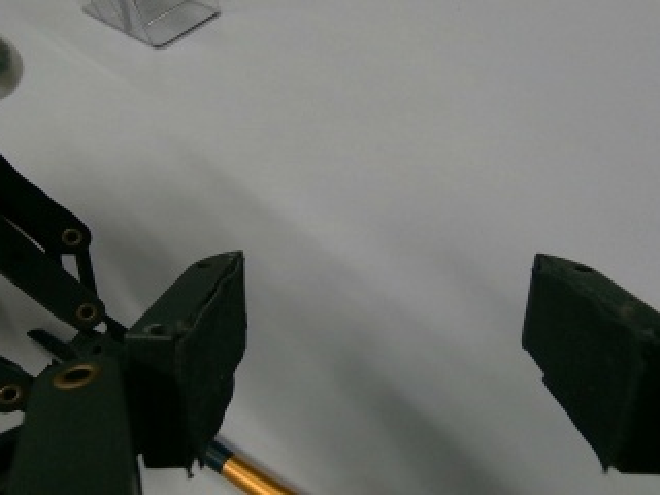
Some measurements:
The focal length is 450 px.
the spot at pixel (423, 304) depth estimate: 17.2cm.
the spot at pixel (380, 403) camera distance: 15.3cm.
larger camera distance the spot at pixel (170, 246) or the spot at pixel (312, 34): The spot at pixel (312, 34).
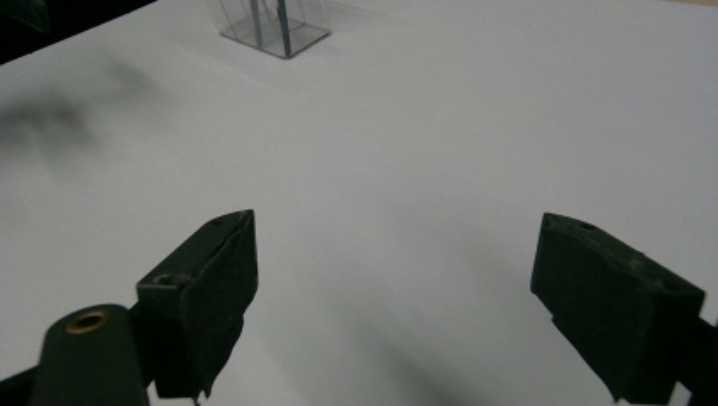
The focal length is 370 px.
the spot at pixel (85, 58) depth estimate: 42.2cm.
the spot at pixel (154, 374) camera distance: 6.6cm.
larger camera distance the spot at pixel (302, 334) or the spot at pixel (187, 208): The spot at pixel (187, 208).
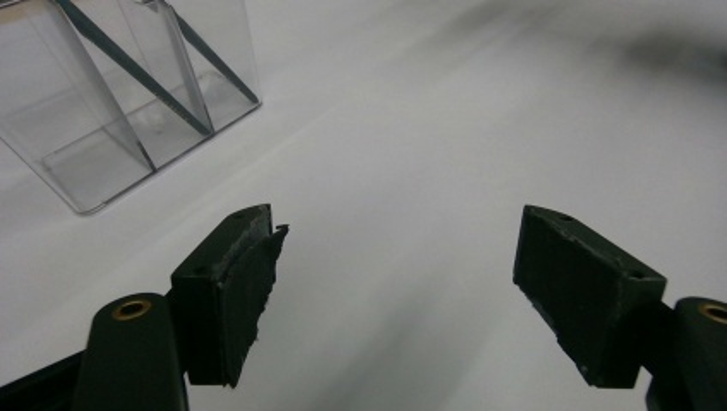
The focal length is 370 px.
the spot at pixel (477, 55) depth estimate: 30.6cm.
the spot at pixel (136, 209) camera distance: 19.9cm.
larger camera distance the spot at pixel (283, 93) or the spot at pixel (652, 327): The spot at pixel (283, 93).
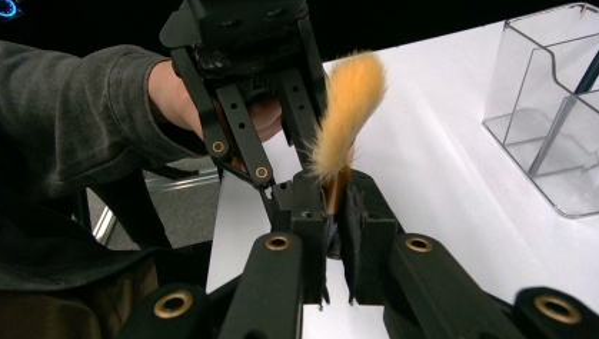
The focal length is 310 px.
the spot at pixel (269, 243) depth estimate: 7.0cm.
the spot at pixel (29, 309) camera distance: 28.4cm.
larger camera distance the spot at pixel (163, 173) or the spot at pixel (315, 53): The spot at pixel (163, 173).
